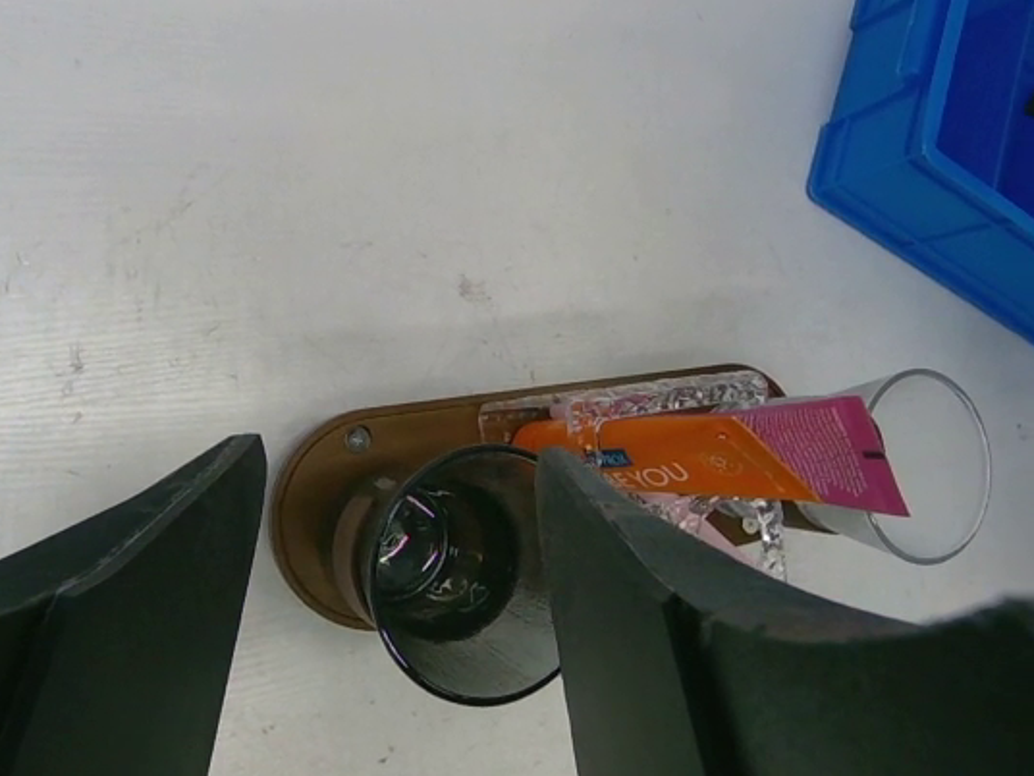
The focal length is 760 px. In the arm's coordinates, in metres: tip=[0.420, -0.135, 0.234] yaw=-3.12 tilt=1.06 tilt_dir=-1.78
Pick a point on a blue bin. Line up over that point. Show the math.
Blue bin: at (930, 151)
Where the gripper would land: (239, 465)
Offset right in the image: about 0.354 m
Offset up in the image: about 0.174 m
Image right, in the arm's axes = (cos(yaw), sin(yaw)) = (cos(-3.12), sin(-3.12)) = (-1.000, -0.022)
Image up, in the arm's axes = (-sin(yaw), cos(yaw)) = (0.022, -1.000)
Move = offset right * image right + offset up * image up = 0.354 * (-1.000, -0.022) + 0.174 * (0.022, -1.000) = (-0.350, -0.182) m
Goal = tip + move = (0.420, -0.135) + (-0.350, -0.182) = (0.070, -0.317) m
Distance to move = sqrt((-0.350)^2 + (-0.182)^2) = 0.394 m
Already lined up (within 0.02 m)? 0.394 >= 0.02, so no
